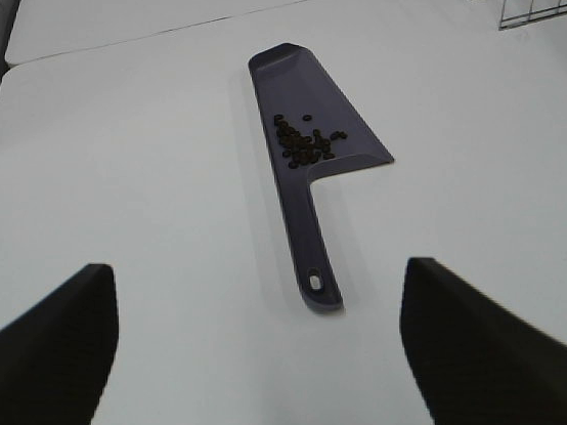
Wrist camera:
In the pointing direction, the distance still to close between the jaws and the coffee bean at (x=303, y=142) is 14.8 in.
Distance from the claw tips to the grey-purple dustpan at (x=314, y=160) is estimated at 14.6 in.
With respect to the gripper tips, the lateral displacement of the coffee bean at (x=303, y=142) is 2.1 in to the right.
